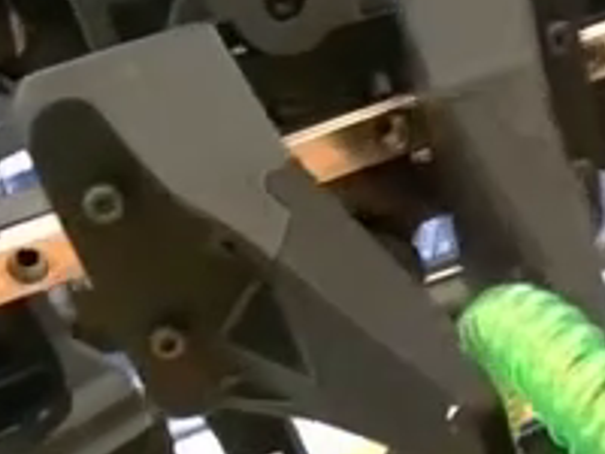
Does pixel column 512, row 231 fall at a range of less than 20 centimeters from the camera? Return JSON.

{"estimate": true}

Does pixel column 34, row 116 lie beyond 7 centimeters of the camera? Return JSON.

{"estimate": true}

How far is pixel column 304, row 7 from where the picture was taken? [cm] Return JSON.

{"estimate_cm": 17.1}

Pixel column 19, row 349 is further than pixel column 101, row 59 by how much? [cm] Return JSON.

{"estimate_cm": 3.2}

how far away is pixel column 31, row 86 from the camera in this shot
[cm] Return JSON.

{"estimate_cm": 14.3}

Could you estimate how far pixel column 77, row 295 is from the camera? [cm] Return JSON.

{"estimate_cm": 15.8}

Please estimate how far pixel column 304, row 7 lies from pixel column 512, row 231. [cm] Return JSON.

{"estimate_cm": 6.8}

